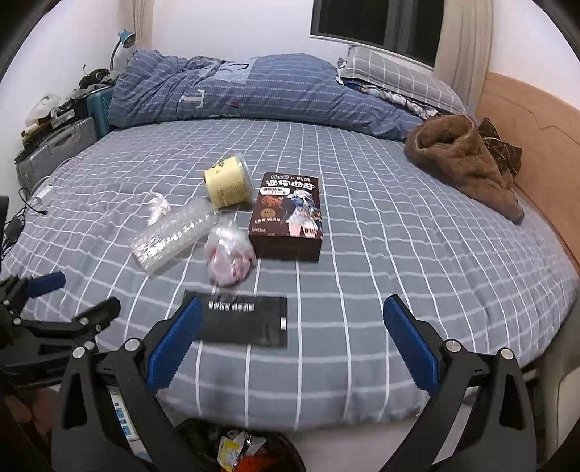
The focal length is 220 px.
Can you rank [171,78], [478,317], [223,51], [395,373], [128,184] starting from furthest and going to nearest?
[223,51] → [171,78] → [128,184] → [478,317] → [395,373]

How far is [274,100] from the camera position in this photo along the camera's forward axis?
761 mm

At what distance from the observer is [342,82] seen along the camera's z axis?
30.16 inches

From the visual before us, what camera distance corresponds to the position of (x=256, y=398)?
0.168 meters

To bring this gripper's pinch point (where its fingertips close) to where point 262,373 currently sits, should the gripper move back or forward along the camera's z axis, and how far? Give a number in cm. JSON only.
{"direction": "forward", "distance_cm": 5.1}

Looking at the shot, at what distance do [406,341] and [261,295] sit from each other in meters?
0.185

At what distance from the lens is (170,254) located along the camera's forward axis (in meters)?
0.257

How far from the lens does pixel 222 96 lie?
2.452 ft

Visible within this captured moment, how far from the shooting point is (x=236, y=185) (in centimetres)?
32.2

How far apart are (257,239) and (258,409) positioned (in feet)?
0.629

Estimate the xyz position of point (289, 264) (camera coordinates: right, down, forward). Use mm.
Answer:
(-7, 35, 283)

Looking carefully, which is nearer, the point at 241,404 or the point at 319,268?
the point at 241,404

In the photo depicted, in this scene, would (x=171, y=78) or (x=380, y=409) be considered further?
(x=171, y=78)

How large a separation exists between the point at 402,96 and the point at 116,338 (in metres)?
1.178

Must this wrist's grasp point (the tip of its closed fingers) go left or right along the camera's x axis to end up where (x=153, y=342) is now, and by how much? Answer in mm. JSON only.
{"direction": "left", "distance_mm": 56}

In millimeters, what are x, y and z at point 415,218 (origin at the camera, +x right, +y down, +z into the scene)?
(236, -36, 395)

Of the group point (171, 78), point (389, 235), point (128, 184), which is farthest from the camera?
point (171, 78)

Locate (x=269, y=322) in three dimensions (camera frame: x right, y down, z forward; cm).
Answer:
(-2.6, 8.6, 21.1)

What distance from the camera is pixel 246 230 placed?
1.066 feet

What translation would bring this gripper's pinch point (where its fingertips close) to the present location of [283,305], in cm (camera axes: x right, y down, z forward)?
(-1.4, 3.6, 10.0)

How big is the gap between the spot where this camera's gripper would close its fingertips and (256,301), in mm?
115

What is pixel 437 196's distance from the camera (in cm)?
47.6

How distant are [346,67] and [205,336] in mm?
1068

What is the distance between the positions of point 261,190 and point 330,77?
764 mm

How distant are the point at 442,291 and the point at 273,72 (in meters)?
0.934

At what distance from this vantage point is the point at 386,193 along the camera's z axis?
453 millimetres

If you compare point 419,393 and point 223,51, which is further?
point 223,51
